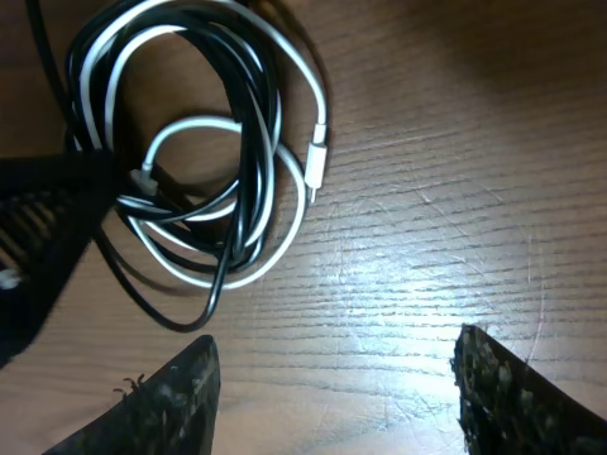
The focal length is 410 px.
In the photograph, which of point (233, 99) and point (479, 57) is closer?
point (479, 57)

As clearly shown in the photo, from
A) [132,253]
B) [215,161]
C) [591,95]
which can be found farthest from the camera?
[132,253]

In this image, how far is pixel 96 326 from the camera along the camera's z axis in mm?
246

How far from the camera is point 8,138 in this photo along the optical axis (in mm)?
216

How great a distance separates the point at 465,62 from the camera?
138 mm

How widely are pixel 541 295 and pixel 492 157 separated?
0.194 ft

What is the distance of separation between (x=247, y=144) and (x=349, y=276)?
71mm

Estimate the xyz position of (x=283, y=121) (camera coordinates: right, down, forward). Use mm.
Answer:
(-8, -43, 166)

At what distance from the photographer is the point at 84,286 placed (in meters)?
0.237

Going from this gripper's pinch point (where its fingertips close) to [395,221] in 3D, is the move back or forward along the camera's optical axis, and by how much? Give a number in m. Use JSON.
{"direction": "forward", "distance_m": 0.071}

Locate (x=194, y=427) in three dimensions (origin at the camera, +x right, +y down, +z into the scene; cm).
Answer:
(-2.1, 3.9, 8.1)

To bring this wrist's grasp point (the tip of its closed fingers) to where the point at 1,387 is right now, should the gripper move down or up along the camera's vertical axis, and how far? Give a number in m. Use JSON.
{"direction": "down", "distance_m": 0.077}

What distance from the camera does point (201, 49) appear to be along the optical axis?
15.7 centimetres

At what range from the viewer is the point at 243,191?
167mm

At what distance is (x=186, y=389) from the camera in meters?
0.076

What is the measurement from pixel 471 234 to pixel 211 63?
12.0cm

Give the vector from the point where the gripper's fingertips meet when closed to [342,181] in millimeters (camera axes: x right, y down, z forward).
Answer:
(10, -53, 72)

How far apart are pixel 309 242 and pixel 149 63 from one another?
10.1 centimetres

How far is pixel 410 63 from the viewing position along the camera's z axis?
0.144 meters

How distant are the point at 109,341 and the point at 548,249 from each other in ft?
0.771

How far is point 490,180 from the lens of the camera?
0.148 m

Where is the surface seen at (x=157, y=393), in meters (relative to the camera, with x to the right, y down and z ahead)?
(-0.025, 0.029, 0.073)

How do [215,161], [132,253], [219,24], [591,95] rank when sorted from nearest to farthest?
[591,95] → [219,24] → [215,161] → [132,253]

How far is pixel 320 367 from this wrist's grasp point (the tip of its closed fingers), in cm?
11.4

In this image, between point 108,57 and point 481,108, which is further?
point 108,57

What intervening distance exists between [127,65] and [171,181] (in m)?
0.052
